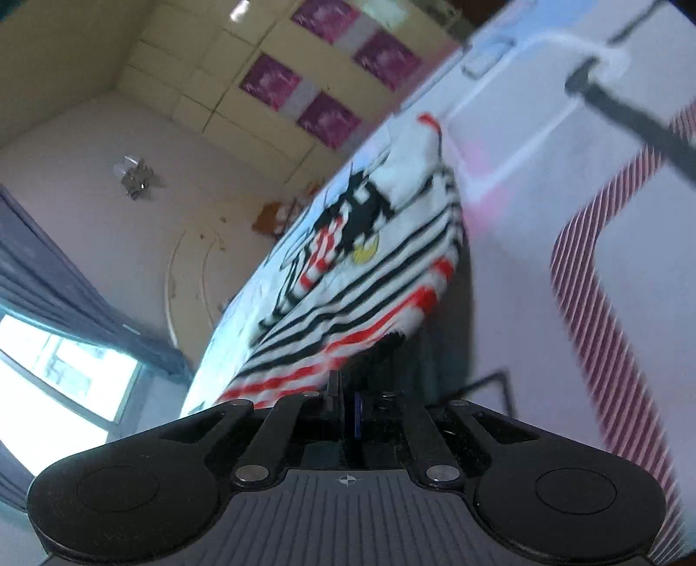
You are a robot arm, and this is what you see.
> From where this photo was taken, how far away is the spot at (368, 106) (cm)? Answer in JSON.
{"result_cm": 241.6}
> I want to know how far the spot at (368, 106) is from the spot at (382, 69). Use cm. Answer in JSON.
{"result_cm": 35.7}
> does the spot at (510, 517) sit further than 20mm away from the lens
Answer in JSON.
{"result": true}
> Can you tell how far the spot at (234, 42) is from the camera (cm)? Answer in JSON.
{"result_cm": 195.9}
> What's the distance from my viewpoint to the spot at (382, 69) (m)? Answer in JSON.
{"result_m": 2.186}
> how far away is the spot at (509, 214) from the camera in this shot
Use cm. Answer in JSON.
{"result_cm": 22.0}
